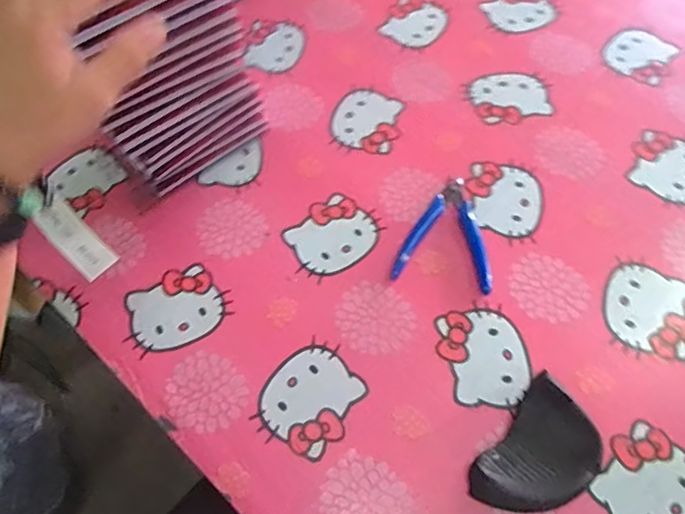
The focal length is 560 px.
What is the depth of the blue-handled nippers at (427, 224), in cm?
50.3
